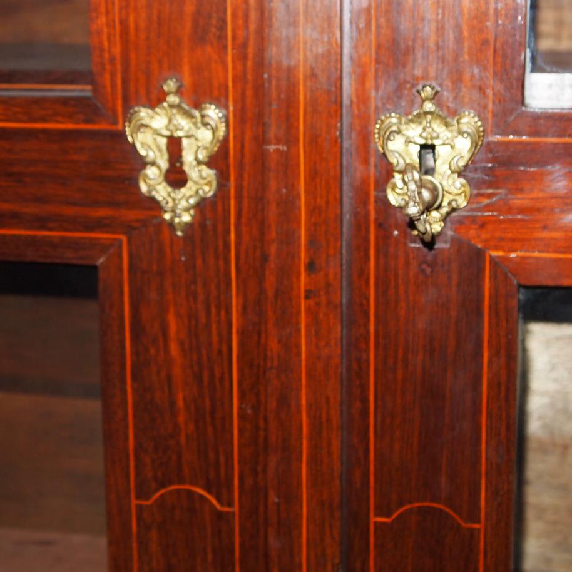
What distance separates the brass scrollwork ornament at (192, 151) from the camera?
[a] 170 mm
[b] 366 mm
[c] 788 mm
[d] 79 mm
[c]
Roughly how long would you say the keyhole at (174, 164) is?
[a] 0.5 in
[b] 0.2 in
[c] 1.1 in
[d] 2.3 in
[c]
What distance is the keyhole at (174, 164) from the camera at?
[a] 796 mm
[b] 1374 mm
[a]
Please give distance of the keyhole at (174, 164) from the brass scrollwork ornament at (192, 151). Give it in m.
0.015 m
